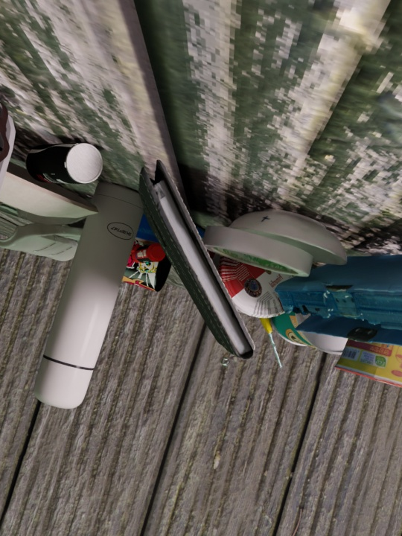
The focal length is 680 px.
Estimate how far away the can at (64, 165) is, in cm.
54.6
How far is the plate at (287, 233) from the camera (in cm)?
57.6
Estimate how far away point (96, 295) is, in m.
0.658
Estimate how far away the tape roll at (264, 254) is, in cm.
57.6
